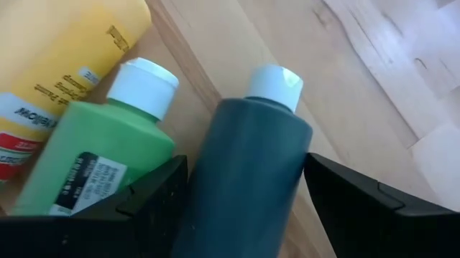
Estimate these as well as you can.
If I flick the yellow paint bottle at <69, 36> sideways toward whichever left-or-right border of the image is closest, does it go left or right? Left.
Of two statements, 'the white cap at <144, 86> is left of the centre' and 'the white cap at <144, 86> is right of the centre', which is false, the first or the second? The second.
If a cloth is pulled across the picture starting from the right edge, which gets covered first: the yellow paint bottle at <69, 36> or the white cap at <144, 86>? The white cap.
